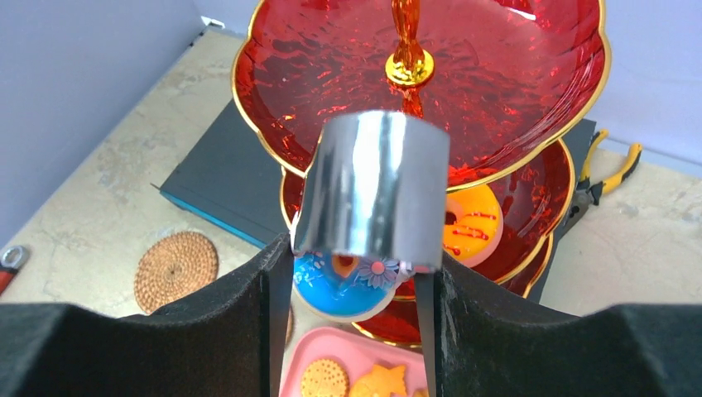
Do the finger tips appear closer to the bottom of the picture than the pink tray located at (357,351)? no
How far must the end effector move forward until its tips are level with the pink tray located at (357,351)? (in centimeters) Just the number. 3.0
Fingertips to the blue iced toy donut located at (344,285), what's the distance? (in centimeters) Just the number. 4.4
